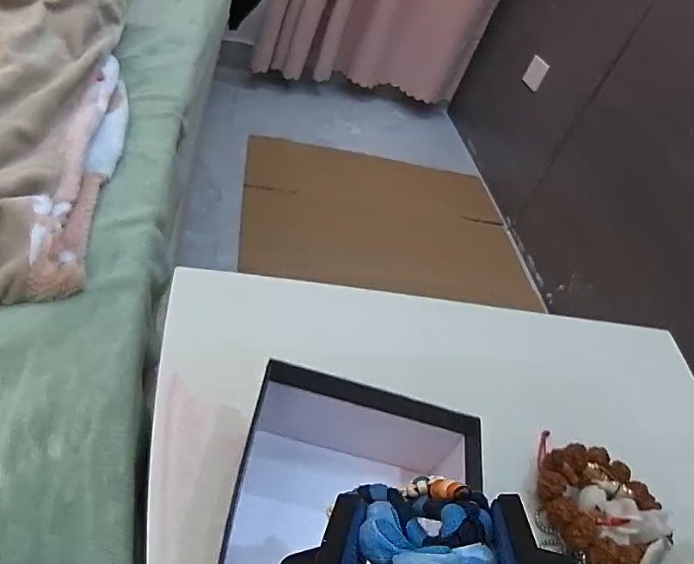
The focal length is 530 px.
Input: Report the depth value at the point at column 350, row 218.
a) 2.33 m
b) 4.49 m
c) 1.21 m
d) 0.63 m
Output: c
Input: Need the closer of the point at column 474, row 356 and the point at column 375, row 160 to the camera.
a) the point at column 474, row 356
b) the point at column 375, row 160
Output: a
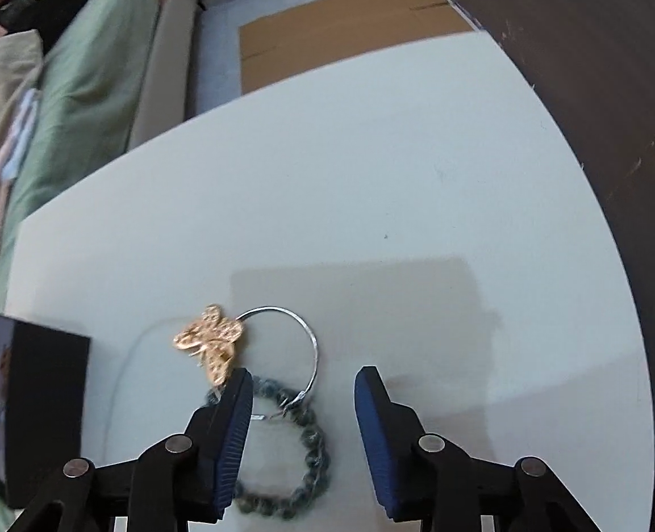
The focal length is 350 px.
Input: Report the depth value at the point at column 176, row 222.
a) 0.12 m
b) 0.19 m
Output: b
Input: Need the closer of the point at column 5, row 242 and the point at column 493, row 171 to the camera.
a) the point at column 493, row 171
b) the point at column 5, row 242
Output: a
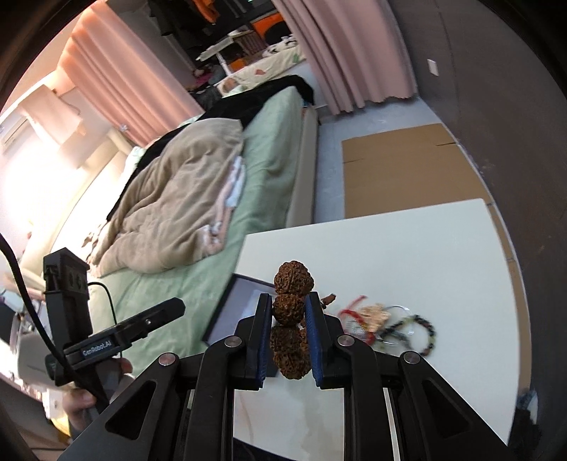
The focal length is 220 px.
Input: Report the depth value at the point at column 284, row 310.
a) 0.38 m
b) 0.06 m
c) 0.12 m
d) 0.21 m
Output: c
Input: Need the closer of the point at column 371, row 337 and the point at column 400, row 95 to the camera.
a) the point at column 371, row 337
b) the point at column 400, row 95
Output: a
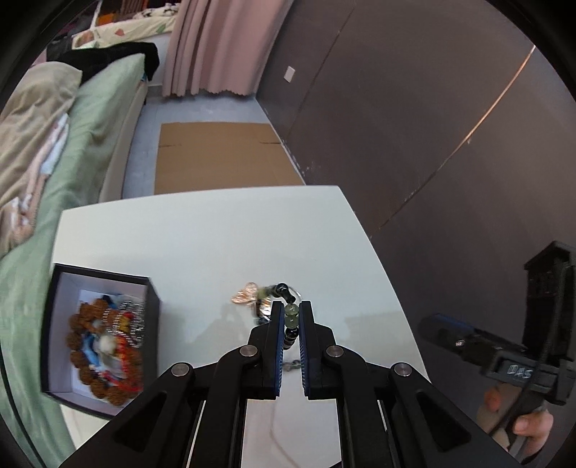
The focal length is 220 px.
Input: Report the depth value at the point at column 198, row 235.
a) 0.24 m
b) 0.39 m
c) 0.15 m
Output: a
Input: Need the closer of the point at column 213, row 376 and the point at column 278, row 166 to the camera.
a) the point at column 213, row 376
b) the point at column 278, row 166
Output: a
